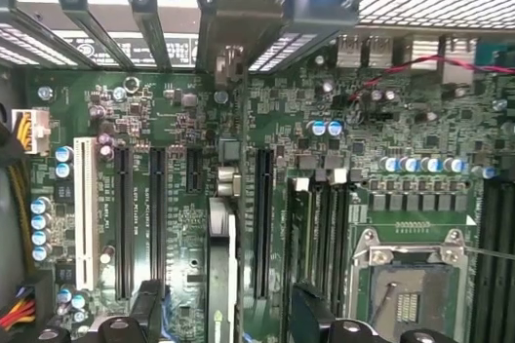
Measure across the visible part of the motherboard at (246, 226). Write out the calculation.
Physical size ≈ 28.4 cm
Edge pixels: (33, 236), (504, 216)
Apparent size = sqrt((504 - 33)^2 + (236 - 216)^2) = 471 px
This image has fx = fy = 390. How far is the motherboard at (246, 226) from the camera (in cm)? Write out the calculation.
Distance from the camera = focal length * physical size / apparent size = 390 * 28.4 / 471 = 23.5 cm
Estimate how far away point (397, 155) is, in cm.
23.2
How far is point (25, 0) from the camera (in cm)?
11.1
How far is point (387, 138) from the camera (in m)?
0.23
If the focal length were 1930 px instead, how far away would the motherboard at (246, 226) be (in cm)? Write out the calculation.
Distance from the camera = focal length * physical size / apparent size = 1930 * 28.4 / 471 = 116.4 cm
